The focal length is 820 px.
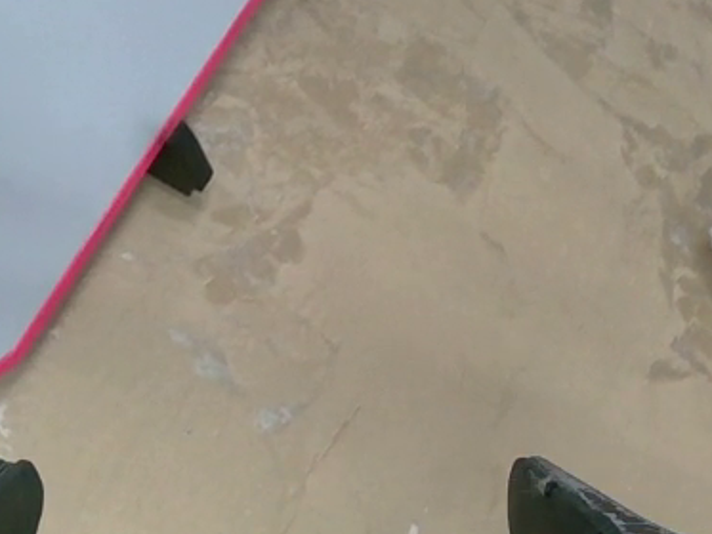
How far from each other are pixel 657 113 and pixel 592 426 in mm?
221

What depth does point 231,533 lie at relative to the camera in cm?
34.3

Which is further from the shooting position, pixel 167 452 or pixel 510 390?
pixel 510 390

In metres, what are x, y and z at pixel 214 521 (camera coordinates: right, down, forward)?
(-0.061, 0.110, 0.342)

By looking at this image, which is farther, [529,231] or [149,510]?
[529,231]

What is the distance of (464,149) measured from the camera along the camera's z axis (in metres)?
0.47

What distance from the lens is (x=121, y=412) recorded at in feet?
1.11

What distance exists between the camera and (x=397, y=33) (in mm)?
471

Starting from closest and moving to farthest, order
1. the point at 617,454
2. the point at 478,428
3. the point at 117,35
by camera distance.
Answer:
the point at 117,35 < the point at 478,428 < the point at 617,454

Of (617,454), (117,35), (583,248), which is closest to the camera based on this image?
(117,35)

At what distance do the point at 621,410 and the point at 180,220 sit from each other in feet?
0.87

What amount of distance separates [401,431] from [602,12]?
0.32m

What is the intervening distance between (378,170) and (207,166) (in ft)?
0.34

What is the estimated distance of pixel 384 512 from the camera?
1.242ft

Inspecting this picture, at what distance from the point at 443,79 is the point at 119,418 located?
0.26 metres

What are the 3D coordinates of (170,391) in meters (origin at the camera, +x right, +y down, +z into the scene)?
(-0.081, 0.055, 0.351)

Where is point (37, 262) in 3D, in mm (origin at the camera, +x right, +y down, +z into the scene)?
(-123, -2, 312)

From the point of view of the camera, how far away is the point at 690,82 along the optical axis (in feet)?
1.88

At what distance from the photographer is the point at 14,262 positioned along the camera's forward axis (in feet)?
0.99

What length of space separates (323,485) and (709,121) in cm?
37.8

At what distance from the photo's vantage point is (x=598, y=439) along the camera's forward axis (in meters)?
0.45

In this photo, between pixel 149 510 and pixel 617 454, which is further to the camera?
pixel 617 454

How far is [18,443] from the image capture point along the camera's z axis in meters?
0.32
